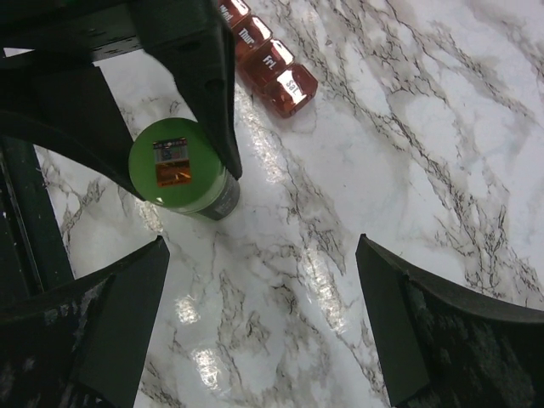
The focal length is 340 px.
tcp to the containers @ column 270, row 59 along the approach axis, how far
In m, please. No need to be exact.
0.19m
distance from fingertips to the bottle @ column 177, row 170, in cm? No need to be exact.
6cm
